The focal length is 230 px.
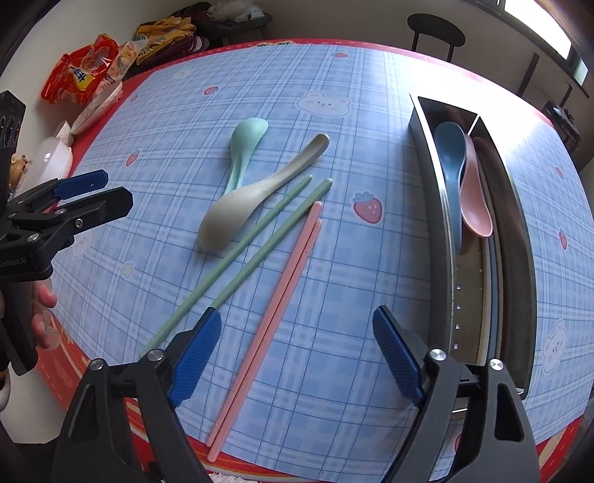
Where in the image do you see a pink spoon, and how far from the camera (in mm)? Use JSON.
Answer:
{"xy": [475, 201], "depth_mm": 156}

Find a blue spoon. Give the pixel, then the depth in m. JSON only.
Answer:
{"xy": [451, 160], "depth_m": 0.172}

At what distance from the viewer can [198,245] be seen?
18.9 cm

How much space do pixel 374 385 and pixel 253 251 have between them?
139 mm

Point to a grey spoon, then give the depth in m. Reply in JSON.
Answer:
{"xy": [238, 208], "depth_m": 0.172}

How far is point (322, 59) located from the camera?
0.926ft

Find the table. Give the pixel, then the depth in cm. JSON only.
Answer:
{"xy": [334, 93], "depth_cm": 24.1}

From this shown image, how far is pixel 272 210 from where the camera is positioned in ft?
0.610

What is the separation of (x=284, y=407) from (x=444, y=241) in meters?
0.160

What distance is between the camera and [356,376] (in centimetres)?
13.9

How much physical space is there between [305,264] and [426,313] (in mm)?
101

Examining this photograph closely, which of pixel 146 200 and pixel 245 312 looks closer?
pixel 245 312

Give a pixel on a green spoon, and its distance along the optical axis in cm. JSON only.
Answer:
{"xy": [243, 145], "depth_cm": 20.1}

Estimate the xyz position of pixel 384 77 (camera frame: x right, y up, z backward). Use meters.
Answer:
(0.133, 0.252, -0.250)

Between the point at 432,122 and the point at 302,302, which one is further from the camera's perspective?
the point at 432,122

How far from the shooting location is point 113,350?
164mm

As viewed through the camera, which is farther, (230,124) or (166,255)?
(230,124)

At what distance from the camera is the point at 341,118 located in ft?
0.729

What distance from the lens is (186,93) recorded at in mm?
297

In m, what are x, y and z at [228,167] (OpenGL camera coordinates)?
(-0.067, 0.081, -0.215)

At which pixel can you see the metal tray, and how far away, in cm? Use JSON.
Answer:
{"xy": [434, 223], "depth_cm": 15.0}

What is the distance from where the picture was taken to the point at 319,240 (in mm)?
177

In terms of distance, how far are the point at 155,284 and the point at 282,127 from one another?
206mm
